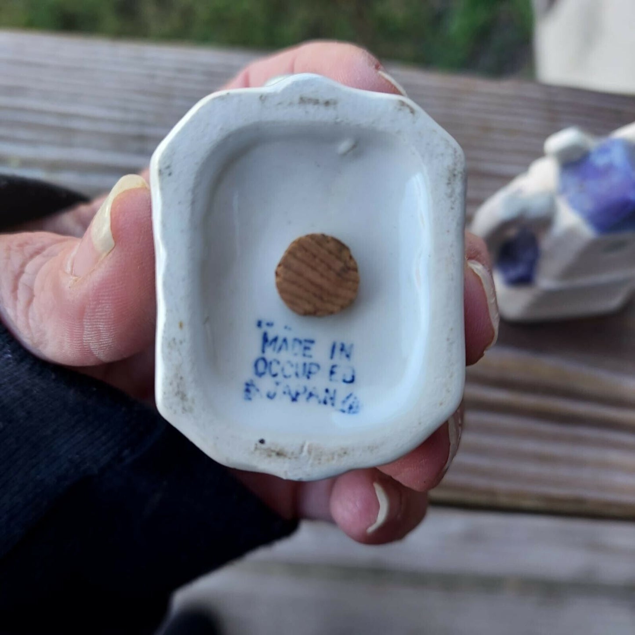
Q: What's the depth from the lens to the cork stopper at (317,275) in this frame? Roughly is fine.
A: around 12 cm
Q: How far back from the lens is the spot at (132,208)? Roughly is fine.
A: around 12 cm
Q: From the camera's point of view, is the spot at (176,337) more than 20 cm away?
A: no
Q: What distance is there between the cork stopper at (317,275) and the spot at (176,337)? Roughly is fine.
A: around 2 cm
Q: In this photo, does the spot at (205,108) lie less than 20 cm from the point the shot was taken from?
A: yes
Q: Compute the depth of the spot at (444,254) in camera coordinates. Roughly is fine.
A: around 11 cm
